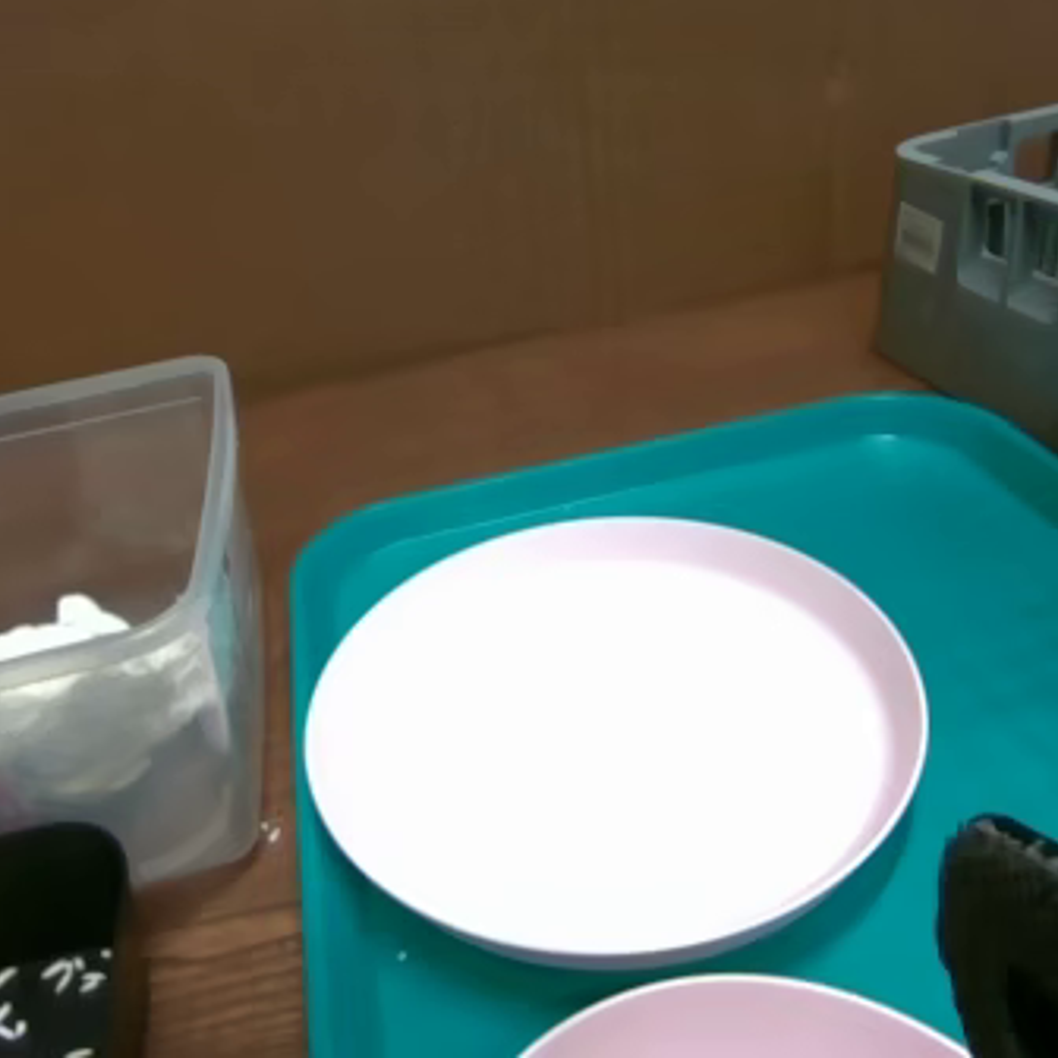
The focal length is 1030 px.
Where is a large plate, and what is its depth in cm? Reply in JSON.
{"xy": [612, 725], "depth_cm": 32.8}
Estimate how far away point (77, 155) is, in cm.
54.2
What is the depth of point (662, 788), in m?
0.303
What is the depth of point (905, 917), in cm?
25.9
